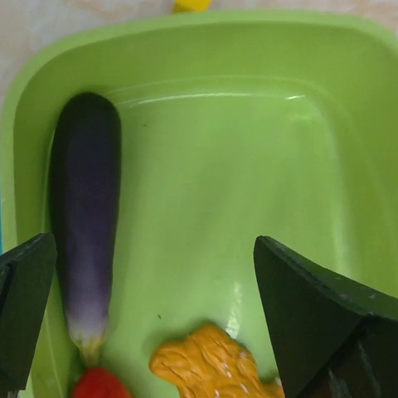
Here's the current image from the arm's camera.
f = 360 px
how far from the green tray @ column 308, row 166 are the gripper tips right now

20.7cm.

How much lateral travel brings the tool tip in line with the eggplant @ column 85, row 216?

Left 4.5cm.

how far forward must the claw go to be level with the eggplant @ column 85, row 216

6.8cm.

